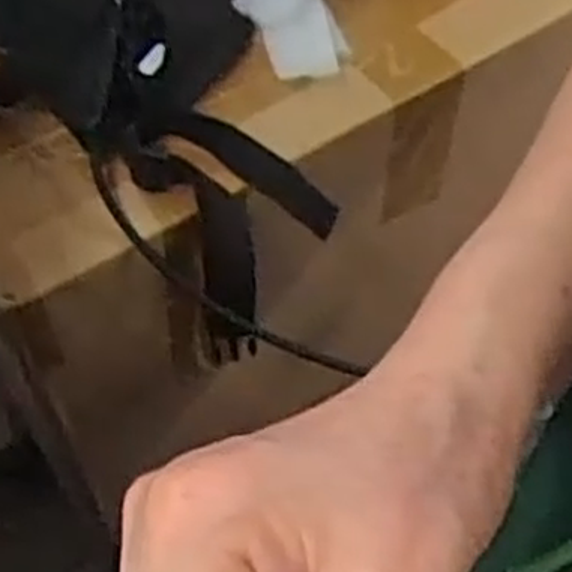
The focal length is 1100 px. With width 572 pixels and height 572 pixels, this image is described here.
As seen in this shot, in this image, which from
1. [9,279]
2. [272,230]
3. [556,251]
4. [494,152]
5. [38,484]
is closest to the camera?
[556,251]

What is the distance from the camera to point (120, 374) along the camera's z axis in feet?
2.271

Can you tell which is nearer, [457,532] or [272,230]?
[457,532]

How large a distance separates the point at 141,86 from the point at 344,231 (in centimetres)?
16.5

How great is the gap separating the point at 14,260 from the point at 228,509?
15.93 inches

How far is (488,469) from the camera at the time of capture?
0.229 m

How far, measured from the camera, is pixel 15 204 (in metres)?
0.604

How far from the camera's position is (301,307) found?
0.708 metres

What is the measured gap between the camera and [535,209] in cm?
29.3

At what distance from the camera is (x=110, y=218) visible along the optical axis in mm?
596

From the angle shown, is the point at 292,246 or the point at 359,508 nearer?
the point at 359,508

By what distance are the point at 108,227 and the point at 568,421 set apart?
0.330 metres

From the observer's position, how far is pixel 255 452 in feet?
0.702

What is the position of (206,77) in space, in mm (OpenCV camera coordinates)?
(-45, -119, 624)

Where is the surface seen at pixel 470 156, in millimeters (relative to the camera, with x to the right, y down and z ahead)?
(147, -103, 864)

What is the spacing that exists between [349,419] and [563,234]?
0.095 metres

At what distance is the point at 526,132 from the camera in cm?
84.4

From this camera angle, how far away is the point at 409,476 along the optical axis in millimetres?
217

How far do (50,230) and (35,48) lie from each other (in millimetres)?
111

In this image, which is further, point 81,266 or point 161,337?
point 161,337

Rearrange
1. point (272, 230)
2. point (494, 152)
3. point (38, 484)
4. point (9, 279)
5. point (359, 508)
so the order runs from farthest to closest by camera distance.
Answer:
point (38, 484) > point (494, 152) > point (272, 230) > point (9, 279) > point (359, 508)

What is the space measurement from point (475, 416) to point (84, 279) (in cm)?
38.4

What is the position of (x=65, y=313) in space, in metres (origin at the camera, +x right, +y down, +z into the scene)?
(-0.126, 0.015, 0.637)
